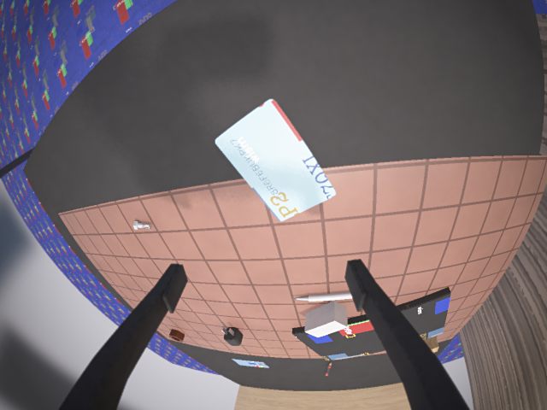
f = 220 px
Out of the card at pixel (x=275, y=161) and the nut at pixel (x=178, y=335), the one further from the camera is the nut.
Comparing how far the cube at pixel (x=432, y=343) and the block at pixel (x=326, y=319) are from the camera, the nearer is the block.
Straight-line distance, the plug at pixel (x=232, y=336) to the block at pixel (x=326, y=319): 0.171 m.
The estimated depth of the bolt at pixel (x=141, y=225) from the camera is 0.213 m.
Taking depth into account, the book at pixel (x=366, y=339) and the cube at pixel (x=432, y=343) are 0.153 m apart.
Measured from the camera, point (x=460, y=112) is 0.112 m away.
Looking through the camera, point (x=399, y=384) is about 0.555 m away.
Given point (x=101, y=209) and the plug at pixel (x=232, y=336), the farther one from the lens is the plug at pixel (x=232, y=336).
